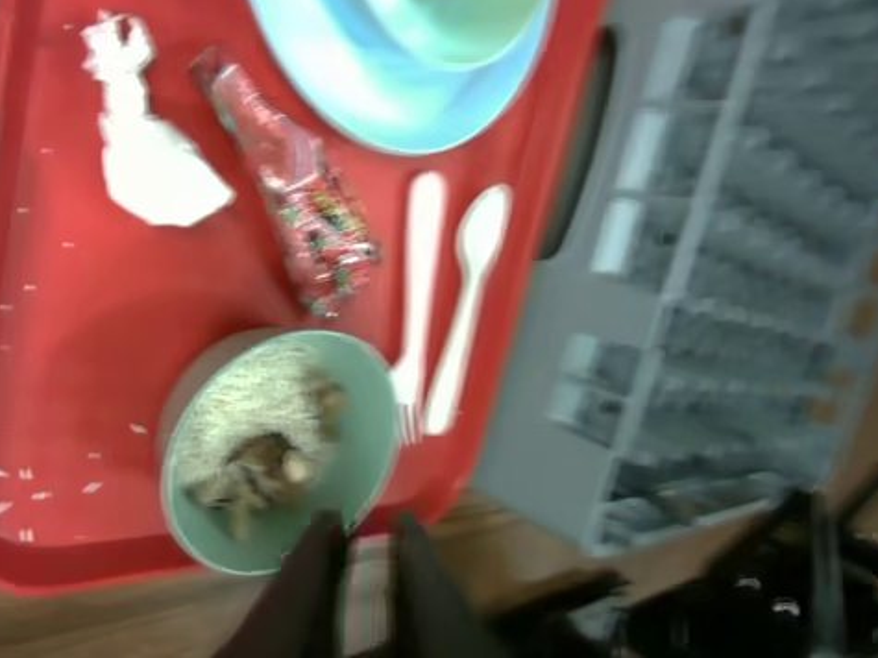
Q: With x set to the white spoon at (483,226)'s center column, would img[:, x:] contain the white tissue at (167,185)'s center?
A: No.
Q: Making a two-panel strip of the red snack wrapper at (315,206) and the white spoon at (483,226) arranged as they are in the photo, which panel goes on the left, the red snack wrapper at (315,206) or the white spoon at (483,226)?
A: The red snack wrapper.
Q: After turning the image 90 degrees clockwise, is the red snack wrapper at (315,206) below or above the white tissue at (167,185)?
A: Below.
